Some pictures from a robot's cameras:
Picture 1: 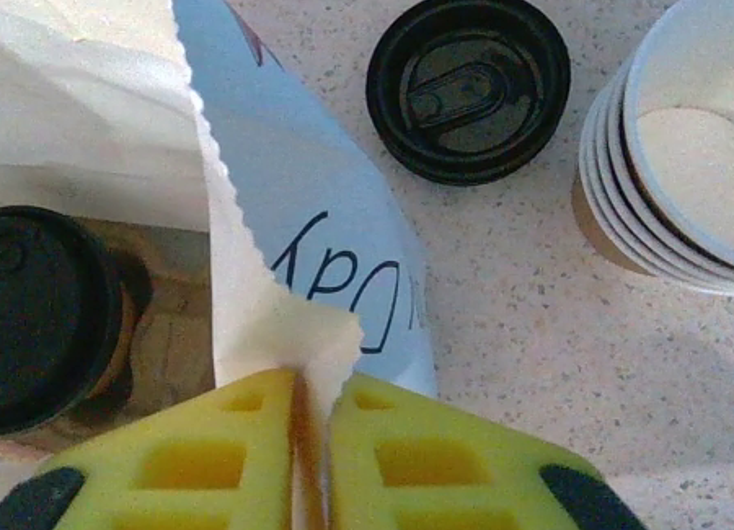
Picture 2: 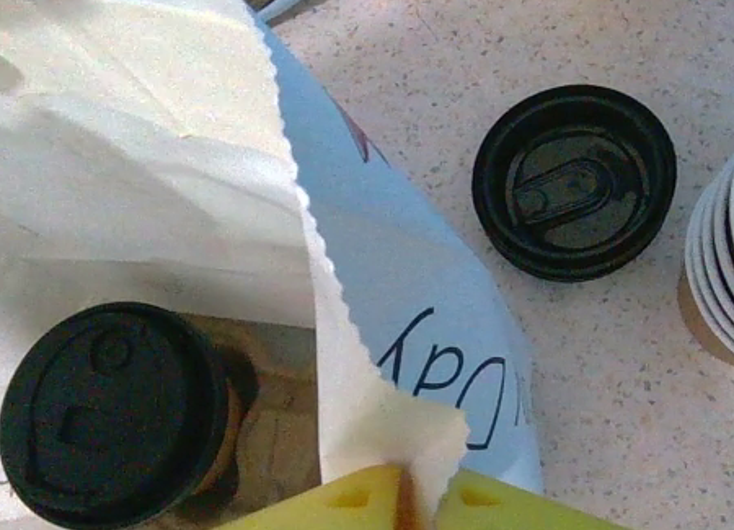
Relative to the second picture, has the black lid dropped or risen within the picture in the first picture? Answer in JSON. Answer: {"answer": "risen"}
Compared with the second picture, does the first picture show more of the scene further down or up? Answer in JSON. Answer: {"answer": "down"}
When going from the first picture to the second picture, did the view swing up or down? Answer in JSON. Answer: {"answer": "up"}
